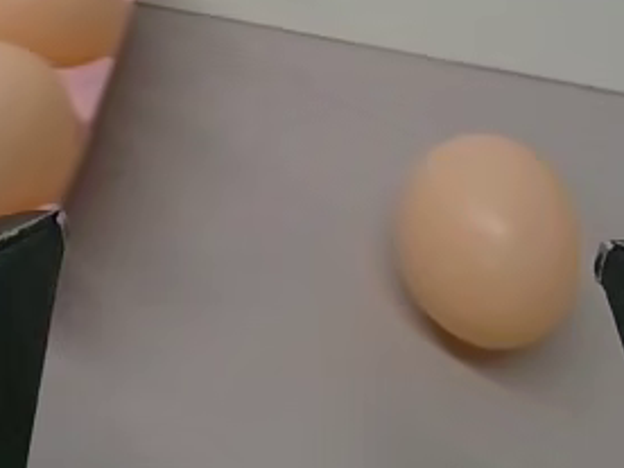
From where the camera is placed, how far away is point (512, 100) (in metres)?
0.279

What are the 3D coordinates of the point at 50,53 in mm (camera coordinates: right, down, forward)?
(-58, -40, 194)

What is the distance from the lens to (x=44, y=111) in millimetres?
171

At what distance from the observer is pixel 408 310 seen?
0.684 ft

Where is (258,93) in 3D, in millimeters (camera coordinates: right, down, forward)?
(-15, -40, 252)

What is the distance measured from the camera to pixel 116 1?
210 mm

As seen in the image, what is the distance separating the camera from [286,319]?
0.198 meters

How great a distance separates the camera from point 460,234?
0.640 feet

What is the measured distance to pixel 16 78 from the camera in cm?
16.9

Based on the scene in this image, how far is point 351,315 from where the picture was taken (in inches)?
8.02

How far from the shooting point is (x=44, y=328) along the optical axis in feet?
0.310
